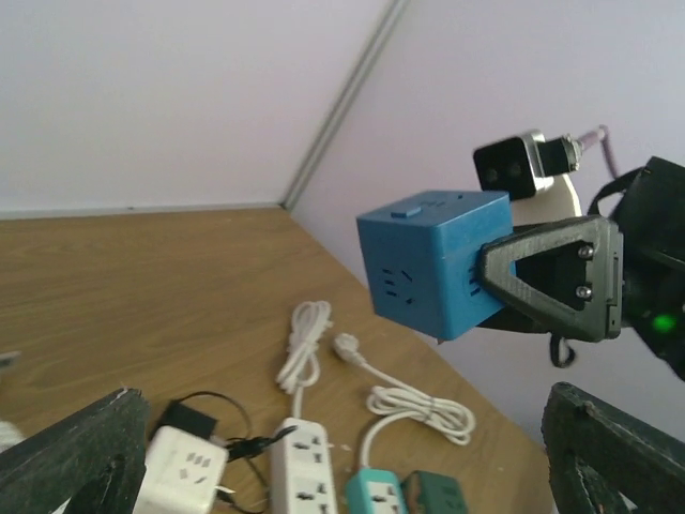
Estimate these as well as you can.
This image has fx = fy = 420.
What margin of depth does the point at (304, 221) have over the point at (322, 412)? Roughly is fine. 445 mm
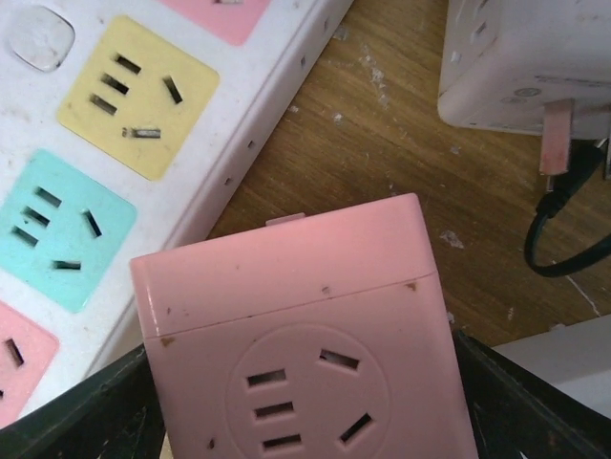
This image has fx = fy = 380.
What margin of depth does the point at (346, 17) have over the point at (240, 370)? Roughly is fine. 55 mm
